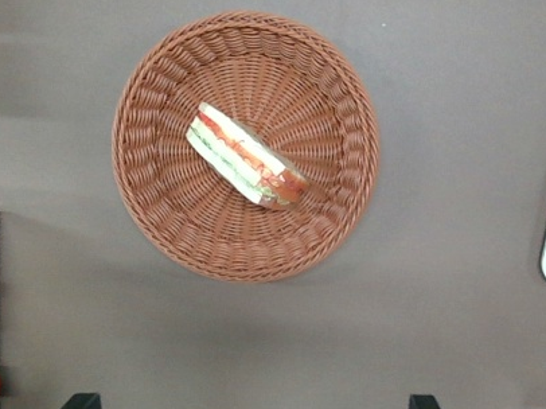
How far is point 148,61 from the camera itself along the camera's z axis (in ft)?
1.872

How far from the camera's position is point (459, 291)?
646 millimetres

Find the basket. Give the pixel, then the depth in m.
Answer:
[153,194], 0.619 m

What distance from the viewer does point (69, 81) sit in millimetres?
627

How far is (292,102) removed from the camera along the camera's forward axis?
1.998ft

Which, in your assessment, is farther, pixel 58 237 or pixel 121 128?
pixel 58 237

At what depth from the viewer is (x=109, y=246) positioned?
2.139 ft

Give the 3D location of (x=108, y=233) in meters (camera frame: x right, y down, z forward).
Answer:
(-0.202, 0.036, 0.650)

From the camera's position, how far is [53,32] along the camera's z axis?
2.037 ft

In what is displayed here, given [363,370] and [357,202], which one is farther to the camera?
[363,370]

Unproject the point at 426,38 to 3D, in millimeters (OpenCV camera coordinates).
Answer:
(179, -192, 607)

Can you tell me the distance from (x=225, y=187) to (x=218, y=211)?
0.101ft

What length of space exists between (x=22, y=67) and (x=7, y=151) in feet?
0.326

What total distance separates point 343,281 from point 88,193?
331 millimetres

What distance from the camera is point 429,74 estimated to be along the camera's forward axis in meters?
0.612

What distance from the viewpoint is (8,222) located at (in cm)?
65.2

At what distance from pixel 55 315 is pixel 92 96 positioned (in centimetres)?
27.7

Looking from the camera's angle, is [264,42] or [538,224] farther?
[538,224]
